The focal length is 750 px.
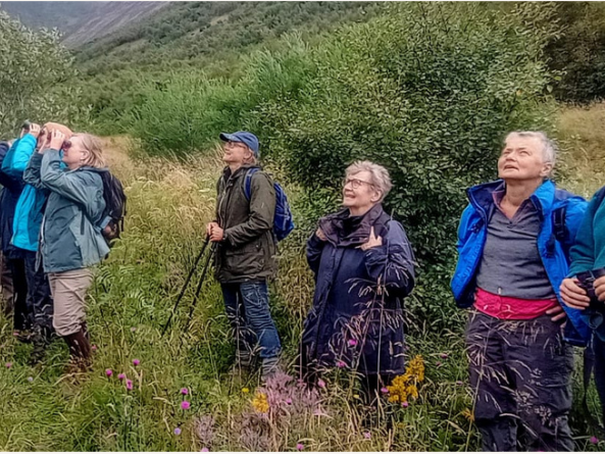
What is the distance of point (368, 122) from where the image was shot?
17.2 feet

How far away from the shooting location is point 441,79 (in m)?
5.39

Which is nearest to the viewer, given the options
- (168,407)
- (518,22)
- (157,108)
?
(168,407)

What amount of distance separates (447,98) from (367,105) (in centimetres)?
52

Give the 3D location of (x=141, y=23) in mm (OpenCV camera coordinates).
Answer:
(-12718, -16163, 58711)

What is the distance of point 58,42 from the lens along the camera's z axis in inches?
453

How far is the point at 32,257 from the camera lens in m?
4.74

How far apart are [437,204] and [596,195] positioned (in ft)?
7.17

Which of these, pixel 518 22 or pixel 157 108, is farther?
pixel 157 108

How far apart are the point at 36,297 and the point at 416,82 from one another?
2.98 m

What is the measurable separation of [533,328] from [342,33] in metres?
6.96

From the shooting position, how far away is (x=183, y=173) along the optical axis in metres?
9.37

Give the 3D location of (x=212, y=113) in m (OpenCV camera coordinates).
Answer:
(-1.55, -1.95, 12.95)

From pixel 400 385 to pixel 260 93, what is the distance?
9325 mm

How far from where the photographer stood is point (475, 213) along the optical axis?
351cm

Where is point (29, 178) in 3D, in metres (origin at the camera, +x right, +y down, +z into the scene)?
(-1.62, -0.30, 4.29)

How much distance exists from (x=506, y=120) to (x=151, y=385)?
2.91 metres

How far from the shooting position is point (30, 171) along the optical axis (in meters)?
4.30

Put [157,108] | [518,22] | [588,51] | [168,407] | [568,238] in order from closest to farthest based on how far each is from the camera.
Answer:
[568,238]
[168,407]
[518,22]
[157,108]
[588,51]

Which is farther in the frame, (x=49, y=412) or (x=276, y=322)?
(x=276, y=322)

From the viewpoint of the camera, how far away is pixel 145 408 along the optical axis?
3896 mm

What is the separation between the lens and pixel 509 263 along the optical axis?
3.30 metres

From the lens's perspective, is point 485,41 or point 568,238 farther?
point 485,41
